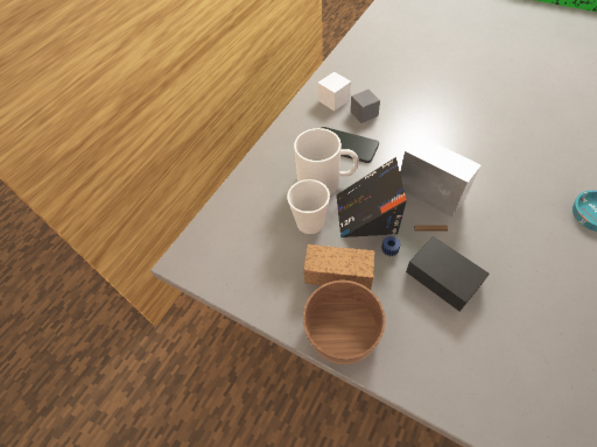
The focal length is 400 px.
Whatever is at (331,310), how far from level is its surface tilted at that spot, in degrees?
about 0°

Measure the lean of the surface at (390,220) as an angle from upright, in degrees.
about 0°

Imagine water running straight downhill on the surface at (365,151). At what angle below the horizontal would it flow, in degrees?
about 0°

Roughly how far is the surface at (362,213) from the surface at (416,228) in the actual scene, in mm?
about 112 millimetres

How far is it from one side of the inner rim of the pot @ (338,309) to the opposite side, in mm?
about 122 millimetres

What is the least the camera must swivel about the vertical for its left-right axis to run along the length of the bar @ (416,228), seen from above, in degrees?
about 2°

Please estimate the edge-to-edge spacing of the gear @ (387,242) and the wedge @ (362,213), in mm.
about 16 millimetres

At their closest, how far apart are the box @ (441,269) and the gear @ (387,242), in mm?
about 34 millimetres

